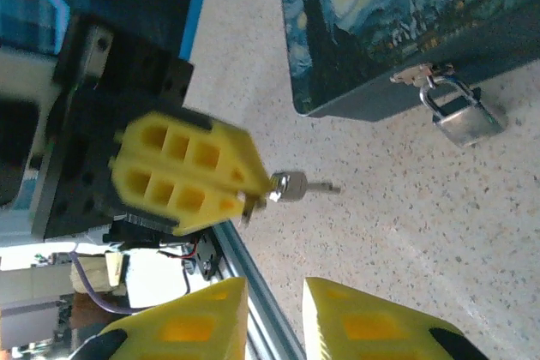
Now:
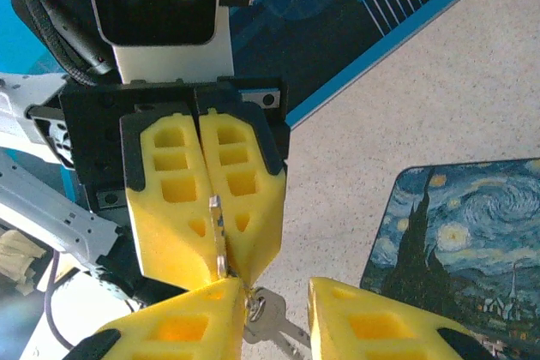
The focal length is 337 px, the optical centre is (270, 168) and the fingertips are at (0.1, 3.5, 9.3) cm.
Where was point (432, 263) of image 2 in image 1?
[339, 37]
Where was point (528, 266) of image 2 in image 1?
out of view
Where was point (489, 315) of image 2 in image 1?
[401, 46]
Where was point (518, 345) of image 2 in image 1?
[436, 56]
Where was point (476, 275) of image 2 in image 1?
[377, 17]
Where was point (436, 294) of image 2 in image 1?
[353, 63]
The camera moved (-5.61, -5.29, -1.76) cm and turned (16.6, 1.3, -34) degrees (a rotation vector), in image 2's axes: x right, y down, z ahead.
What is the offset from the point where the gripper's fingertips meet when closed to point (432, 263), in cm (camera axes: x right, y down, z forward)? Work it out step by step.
Same point in image 1: (339, 37)
Lens distortion: small
With the camera's turn undone = (339, 37) rotated by (-16.6, -1.3, 34) degrees = (359, 190)
Disparity in x = 359 - 432 = -73 px
Pixels from centre = 359 - 270 = 89 px
Depth = (focal length × move right - pixels from centre × move ahead) / disparity = (337 × (-5.61) - 89 × (-1.76)) / (-73) = (-1890.57 - (-156.64)) / (-73) = -1733.93 / (-73) = 23.8 cm
Right of the camera = (x - centre x) × depth / focal length = (432 - 270) × 23.8 / 337 = 11.4 cm
Down from the camera = (y - centre y) × depth / focal length = (263 - 168) × 23.8 / 337 = 6.7 cm
From the fingertips = (right, down, depth) - fingertips = (11.4, 6.7, 23.8) - (0.1, 3.5, 9.3) = (11.3, 3.2, 14.5) cm
Between the fingers? no
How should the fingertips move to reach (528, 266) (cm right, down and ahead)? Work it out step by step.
Same point in image 1: out of view, so can't triangulate
Depth ≈ 19.6 cm
Right of the camera ≈ 15.2 cm
Down from the camera ≈ 5.7 cm
From the fingertips = (right, down, depth) - fingertips = (15.2, 5.7, 19.6) - (0.1, 3.5, 9.3) = (15.1, 2.2, 10.3) cm
Between the fingers? no
